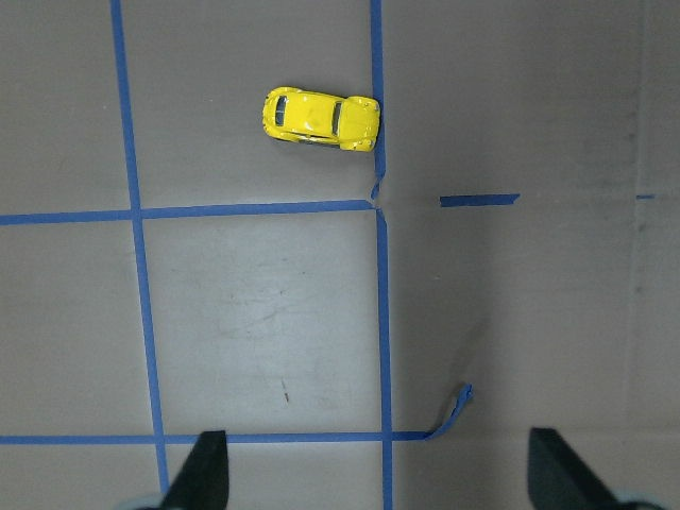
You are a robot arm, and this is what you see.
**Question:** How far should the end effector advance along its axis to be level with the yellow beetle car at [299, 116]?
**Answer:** ~29.4 centimeters.

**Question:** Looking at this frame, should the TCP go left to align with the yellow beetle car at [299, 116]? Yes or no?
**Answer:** Yes.

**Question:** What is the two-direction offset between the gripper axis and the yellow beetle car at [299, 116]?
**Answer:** Left: 5.1 centimeters, up: 15.2 centimeters.

